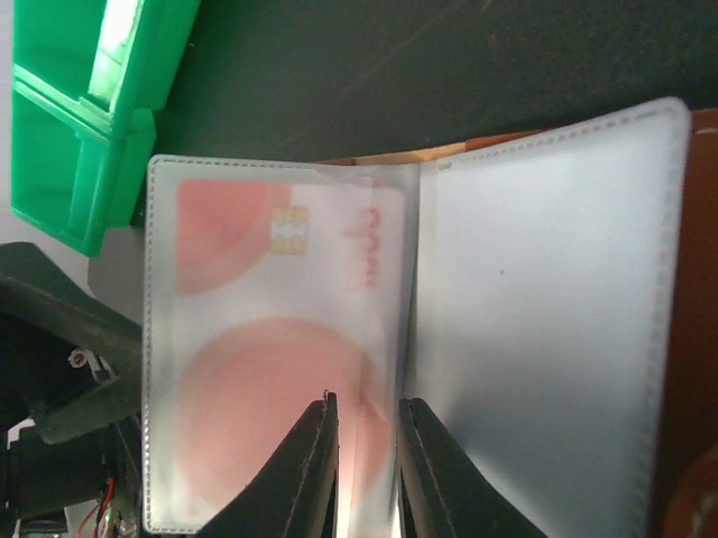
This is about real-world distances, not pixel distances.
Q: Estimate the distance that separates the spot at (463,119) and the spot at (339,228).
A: 38 mm
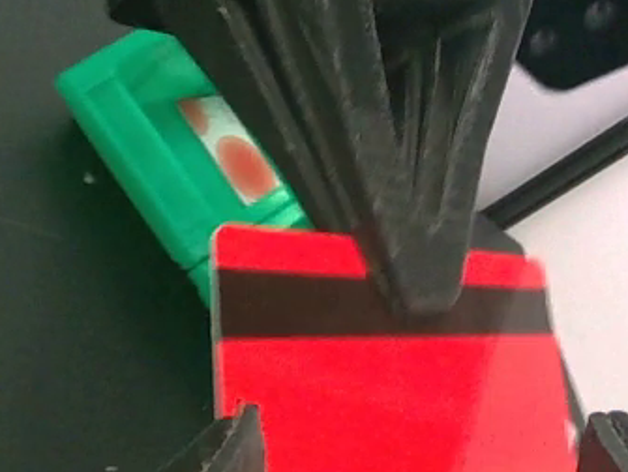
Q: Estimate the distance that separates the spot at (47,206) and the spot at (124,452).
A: 128 mm
